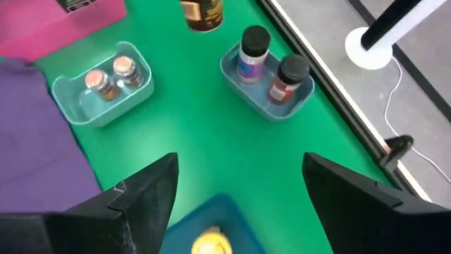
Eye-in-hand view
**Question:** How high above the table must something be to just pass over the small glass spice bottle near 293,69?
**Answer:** 0.108 m

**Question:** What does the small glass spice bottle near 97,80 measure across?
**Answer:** 0.034 m

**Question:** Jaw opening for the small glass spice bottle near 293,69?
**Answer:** 0.043 m

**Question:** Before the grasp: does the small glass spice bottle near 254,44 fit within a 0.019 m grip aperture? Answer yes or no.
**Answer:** no

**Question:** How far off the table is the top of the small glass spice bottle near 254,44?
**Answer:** 0.115 m

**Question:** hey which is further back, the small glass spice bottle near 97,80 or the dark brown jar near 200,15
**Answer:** the small glass spice bottle

